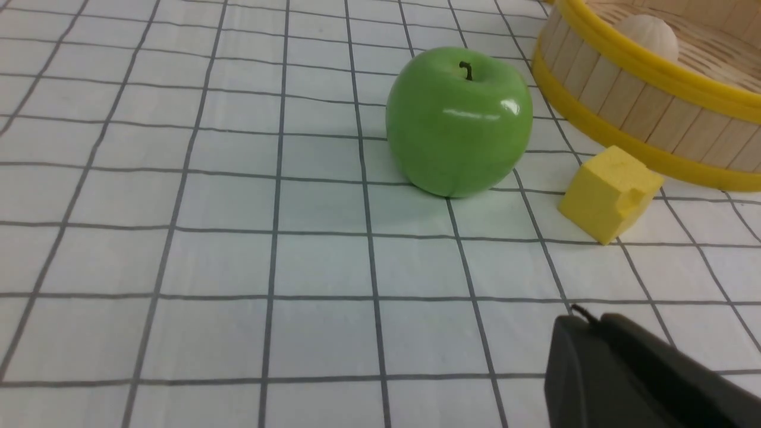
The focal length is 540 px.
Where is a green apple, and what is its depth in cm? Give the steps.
Pixel: (458, 107)
Opposite edges: (437, 194), (476, 52)
Span in pixels = sqrt((476 - 437)^2 + (194 - 52)^2) = 147 px
Real span: about 7.7 cm
Distance from the camera = focal length * real span / span in pixels = 540 * 7.7 / 147 = 28.3 cm
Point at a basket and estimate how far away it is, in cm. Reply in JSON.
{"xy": [675, 112], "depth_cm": 33.0}
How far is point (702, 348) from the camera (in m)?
0.260
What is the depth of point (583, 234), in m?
0.302
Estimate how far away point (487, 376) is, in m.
0.230
